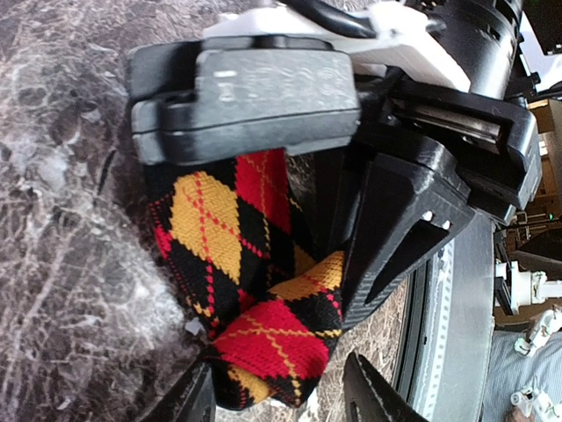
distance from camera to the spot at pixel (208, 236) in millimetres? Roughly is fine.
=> 111 mm
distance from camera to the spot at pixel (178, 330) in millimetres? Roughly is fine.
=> 103 mm
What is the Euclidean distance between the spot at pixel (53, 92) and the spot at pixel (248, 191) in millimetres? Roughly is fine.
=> 89 mm
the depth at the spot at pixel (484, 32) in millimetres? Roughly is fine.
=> 82 mm
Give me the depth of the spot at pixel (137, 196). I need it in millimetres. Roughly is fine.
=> 101 mm
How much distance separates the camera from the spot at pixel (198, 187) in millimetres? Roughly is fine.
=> 111 mm
